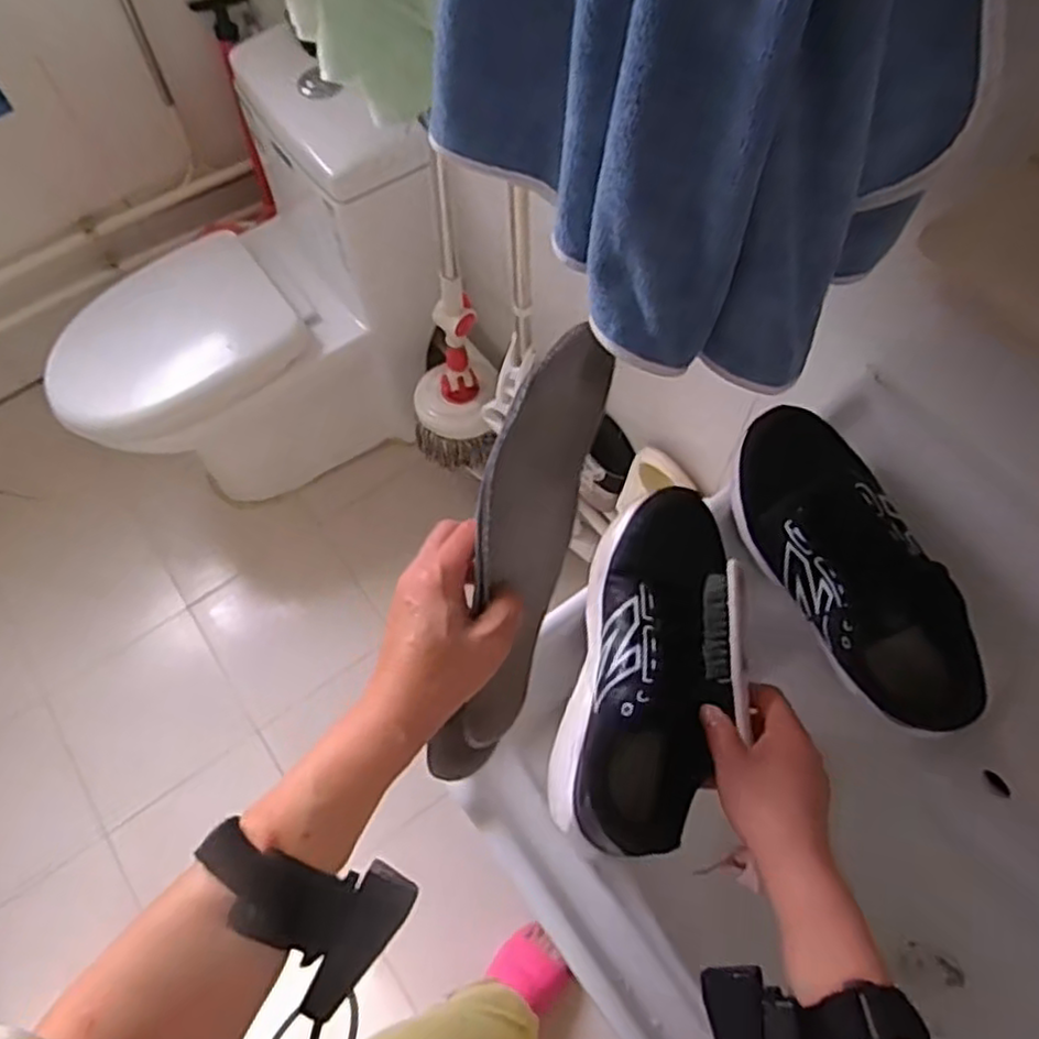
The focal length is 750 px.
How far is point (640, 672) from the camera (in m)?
0.505
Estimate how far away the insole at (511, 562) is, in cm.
45.4
